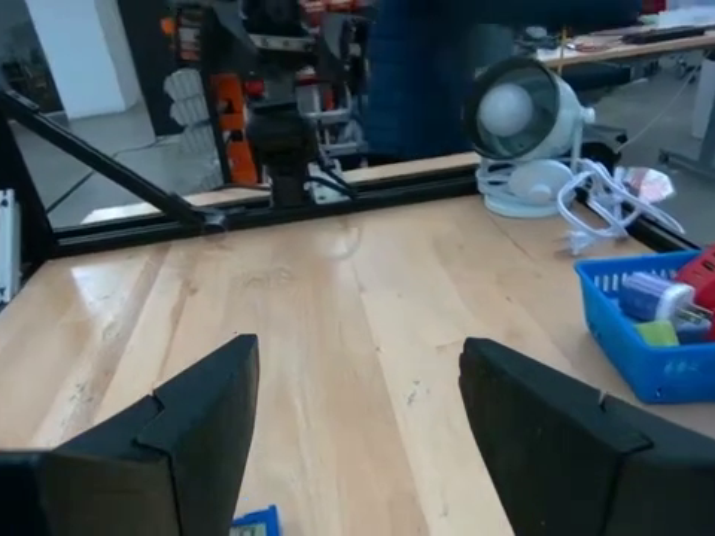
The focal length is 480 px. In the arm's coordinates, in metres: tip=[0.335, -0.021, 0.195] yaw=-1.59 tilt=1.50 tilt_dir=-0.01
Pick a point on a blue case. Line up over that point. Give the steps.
Blue case: pixel (714, 371)
Spot straight below the gripper: below the image
Error right in the image ~ 0.220 m
Error up in the image ~ 0.150 m
Image right, in the arm's axes = (cos(yaw), sin(yaw)) = (cos(-1.59), sin(-1.59)) = (-0.019, -1.000)
Image up, in the arm's axes = (-sin(yaw), cos(yaw)) = (1.000, -0.019)
Move = error right * image right + error up * image up = 0.220 * (-0.019, -1.000) + 0.150 * (1.000, -0.019) = (0.146, -0.223) m
New position = tip + move = (0.335, -0.021) + (0.146, -0.223) = (0.481, -0.244) m
Length of the move = sqrt(0.146**2 + (-0.223)**2) = 0.267 m
Lined up to begin with (within 0.02 m)? 0.267 >= 0.02, so no
